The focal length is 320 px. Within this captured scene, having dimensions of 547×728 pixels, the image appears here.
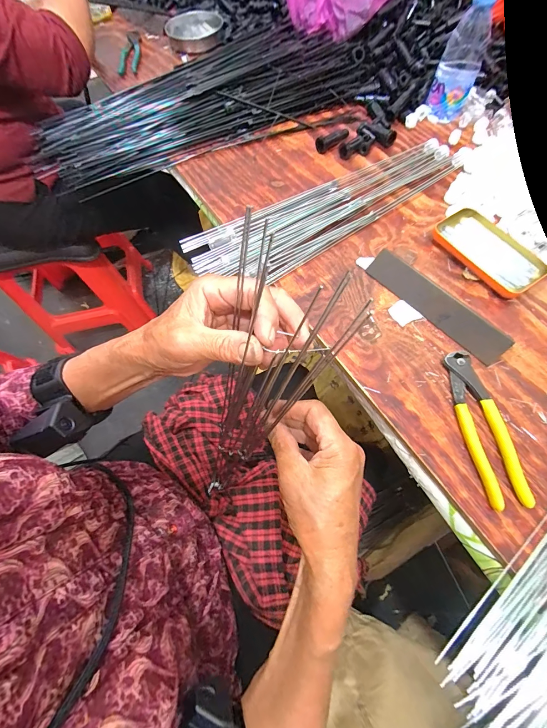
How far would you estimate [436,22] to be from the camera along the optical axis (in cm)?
63.2

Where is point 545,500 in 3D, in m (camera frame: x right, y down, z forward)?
(0.271, 0.136, 0.321)

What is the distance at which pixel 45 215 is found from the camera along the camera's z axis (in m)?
0.749

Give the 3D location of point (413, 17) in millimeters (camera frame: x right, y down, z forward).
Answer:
(279, -688, 619)

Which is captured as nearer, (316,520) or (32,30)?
(316,520)

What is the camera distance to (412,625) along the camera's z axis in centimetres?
84.8

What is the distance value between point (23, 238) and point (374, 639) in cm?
123.9

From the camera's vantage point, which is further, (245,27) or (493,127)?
(245,27)

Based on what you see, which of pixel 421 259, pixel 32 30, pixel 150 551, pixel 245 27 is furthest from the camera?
pixel 245 27

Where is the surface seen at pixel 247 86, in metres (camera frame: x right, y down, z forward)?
(-0.046, -0.505, 0.571)

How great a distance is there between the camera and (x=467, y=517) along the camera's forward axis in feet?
1.052

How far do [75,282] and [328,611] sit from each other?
1.536m

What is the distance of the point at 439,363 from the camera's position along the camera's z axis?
1.259 feet

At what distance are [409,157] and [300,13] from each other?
442mm

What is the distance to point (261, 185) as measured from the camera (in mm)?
527

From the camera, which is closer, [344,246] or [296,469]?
[296,469]

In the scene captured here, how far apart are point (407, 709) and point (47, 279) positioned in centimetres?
170.6

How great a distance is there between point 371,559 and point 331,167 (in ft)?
3.128

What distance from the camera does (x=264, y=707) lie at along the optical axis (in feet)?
0.788

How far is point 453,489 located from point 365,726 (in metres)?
0.576

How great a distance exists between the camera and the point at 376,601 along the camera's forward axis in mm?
896

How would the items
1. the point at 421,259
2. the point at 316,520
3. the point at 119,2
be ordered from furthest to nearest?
the point at 119,2 → the point at 421,259 → the point at 316,520

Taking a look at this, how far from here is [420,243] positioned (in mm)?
460
